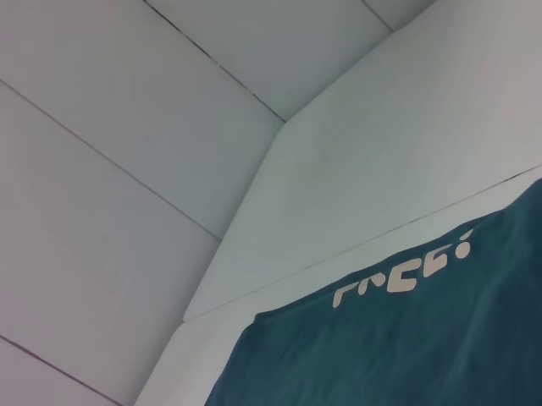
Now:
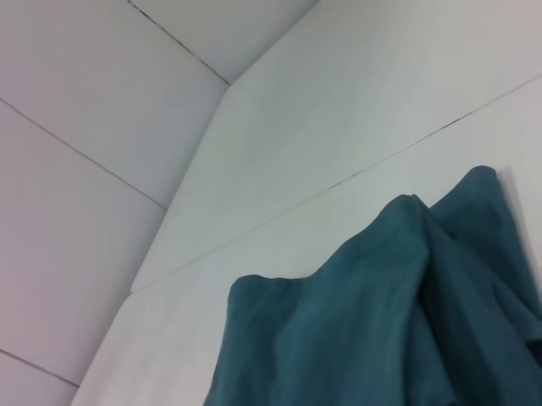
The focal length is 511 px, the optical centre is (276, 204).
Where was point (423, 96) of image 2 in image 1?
[484, 147]
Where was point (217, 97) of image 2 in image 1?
[272, 133]
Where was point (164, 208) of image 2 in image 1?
[218, 239]
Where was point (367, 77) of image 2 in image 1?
[425, 124]
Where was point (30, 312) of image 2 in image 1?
[89, 335]
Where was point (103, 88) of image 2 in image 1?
[167, 124]
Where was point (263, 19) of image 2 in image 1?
[321, 61]
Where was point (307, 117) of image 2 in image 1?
[363, 160]
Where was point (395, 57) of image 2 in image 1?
[455, 106]
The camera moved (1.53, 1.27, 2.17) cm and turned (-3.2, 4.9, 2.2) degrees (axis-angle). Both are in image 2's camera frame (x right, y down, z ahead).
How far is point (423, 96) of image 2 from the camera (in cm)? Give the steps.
Same point in image 1: (484, 147)
Lens distortion: small
With the camera's turn undone = (484, 147) rotated by (3.2, -4.9, -2.2) degrees = (433, 113)
Disparity in y = 113 - 96 = 17 px
Pixels from centre = 113 - 204 = -91 px
Depth = (focal length * move down - pixels from centre * move ahead) / disparity = (511 * 1.27 - (-91) * 2.17) / 17 = (648.97 - (-197.47)) / 17 = 846.44 / 17 = 49.8 cm
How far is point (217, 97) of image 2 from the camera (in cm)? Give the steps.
Same point in image 1: (272, 133)
Lens distortion: small
With the camera's turn undone = (272, 133) rotated by (3.2, -4.9, -2.2) degrees = (225, 104)
Disparity in x = 225 - 217 = 8 px, too small to triangulate
Depth by eye: about 124.8 cm
